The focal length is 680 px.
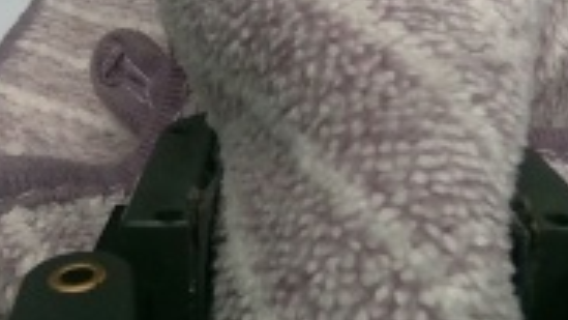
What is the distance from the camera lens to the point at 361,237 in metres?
0.07

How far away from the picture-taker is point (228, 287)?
0.250 ft

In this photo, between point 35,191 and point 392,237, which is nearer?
point 392,237

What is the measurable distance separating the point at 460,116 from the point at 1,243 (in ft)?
0.22

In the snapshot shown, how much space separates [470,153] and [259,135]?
0.082ft

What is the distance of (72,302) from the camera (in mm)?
64

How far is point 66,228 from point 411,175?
5.4cm

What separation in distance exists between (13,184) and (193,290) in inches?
1.73

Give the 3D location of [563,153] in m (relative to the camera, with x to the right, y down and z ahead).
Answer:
(0.049, -0.001, 0.120)

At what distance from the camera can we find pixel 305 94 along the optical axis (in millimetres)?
77

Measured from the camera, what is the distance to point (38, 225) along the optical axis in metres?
0.10

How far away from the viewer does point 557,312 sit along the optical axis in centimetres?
7.4

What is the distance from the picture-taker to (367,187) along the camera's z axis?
7.2 cm

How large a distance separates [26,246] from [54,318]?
0.129 ft

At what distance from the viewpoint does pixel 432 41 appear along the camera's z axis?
7.7cm

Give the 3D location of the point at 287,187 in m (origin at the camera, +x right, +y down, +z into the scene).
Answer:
(0.000, 0.003, 0.077)

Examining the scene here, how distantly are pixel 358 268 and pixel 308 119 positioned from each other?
0.02 metres

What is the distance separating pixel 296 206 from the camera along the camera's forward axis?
0.07 metres

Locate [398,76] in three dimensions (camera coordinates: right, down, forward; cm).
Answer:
(1.3, -0.9, 7.5)
